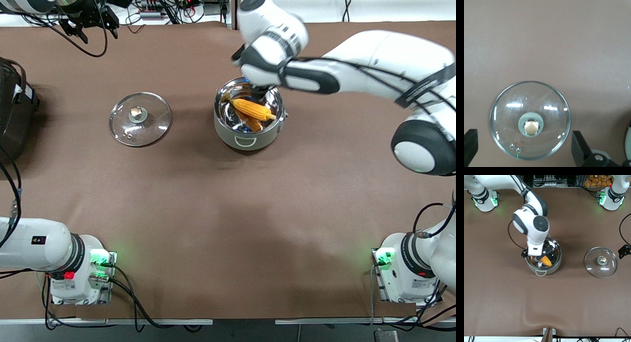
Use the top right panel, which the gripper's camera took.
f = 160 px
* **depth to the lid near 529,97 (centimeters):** 47.9
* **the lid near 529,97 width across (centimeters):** 24.2
